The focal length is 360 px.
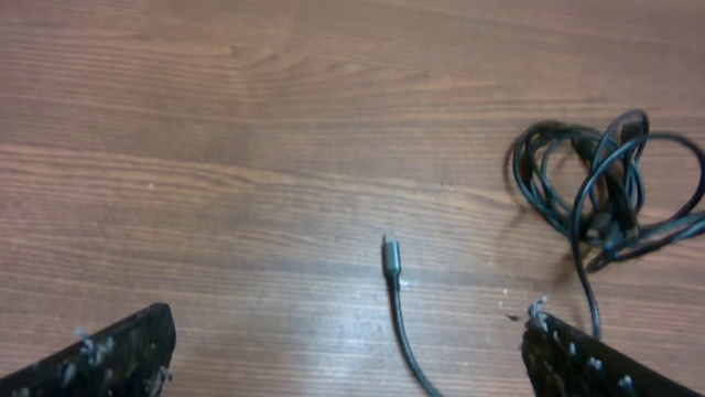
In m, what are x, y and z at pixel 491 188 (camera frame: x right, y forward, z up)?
(0.116, 0.301, 0.010)

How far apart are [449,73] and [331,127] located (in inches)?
5.42

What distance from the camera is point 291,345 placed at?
23.0cm

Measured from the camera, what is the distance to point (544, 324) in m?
0.086

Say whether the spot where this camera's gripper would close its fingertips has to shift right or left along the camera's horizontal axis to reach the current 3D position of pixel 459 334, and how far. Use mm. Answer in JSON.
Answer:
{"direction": "right", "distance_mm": 74}

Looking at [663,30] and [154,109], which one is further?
[663,30]

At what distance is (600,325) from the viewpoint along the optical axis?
0.870 feet

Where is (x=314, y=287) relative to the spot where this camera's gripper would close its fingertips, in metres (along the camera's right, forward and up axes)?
(-0.026, 0.151, -0.027)

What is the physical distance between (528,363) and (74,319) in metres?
0.253

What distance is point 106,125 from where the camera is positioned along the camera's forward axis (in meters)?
0.273

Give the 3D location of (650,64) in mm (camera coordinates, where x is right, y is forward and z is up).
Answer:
(335, 401, 153)

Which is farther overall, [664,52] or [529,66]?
[664,52]

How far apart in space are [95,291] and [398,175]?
0.740 ft

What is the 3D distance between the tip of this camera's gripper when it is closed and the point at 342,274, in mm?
159

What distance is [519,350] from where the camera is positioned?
249 millimetres

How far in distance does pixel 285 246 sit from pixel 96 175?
14.7 cm

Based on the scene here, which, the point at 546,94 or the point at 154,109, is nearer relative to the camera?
the point at 154,109

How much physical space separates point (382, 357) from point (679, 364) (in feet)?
0.730

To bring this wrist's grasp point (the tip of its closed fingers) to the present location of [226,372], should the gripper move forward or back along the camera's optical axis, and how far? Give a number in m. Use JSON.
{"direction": "forward", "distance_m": 0.123}

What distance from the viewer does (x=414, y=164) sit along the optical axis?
0.300 m

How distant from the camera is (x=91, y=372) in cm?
6.6

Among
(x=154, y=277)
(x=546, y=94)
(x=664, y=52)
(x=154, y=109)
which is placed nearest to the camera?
(x=154, y=277)

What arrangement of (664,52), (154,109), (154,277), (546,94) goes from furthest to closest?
(664,52) > (546,94) > (154,109) > (154,277)

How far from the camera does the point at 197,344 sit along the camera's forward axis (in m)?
0.222

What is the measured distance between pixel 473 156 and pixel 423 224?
3.28 inches

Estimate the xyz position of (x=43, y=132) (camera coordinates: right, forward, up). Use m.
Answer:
(-0.232, 0.264, 0.050)

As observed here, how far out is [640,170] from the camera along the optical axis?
33.4 centimetres
